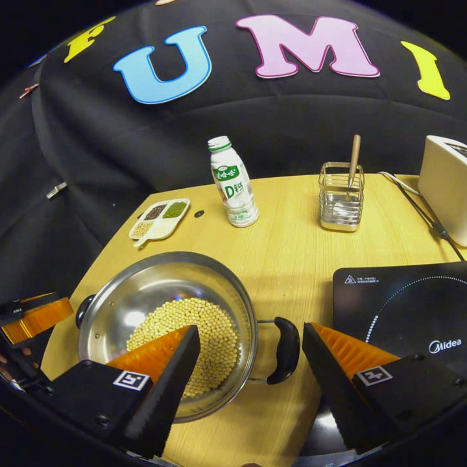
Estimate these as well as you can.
Someone faces the lens and wants the wooden stick @ (355,153). Starting from the white bottle @ (233,182), which way should they reach, their left or right? Answer in JSON.
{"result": "left"}
Would a person facing the camera need to reach to their right to get the black induction cooktop @ (416,305)? Answer in JSON.
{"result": "no"}
Ranking the objects by how close they appear to the image's bottom edge, closest first, does the wooden stick @ (355,153) rank above the black induction cooktop @ (416,305)? Answer in JSON.
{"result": "no"}
Were the two exactly the same model, which would appear bigger in this gripper's view, the white bottle @ (233,182) or the black induction cooktop @ (416,305)? Answer in JSON.
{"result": "the black induction cooktop"}
If the black induction cooktop @ (416,305) and the white bottle @ (233,182) were accidentally swapped, on which side of the white bottle @ (233,182) would the black induction cooktop @ (416,305) then be, right or left? Answer in JSON.
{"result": "left"}
If an ultrasonic sensor beside the lens pinged both, which echo would return first: the black induction cooktop @ (416,305) or the white bottle @ (233,182)? Answer in JSON.
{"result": "the black induction cooktop"}
